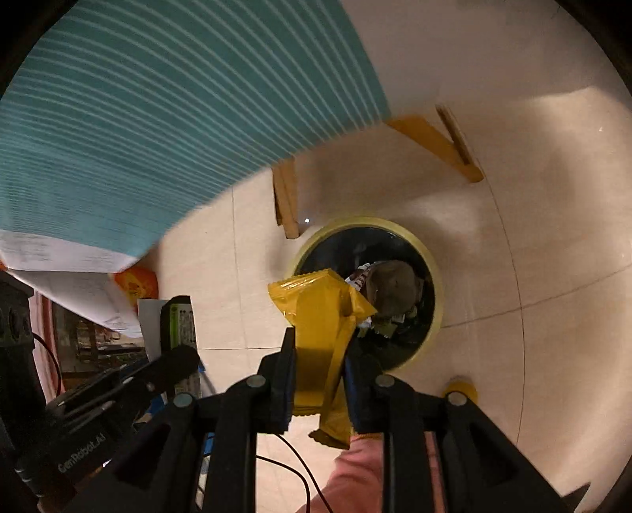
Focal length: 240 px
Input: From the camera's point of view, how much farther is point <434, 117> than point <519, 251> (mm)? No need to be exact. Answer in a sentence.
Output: Along the viewing axis, point <434, 117> lies beyond point <519, 251> by 79 mm.
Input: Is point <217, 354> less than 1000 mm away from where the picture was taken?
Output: yes
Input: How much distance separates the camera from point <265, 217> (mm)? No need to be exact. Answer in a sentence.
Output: The depth of point <265, 217> is 713 mm.
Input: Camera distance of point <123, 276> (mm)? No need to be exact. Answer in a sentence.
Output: The picture puts point <123, 276> at a depth of 853 mm.
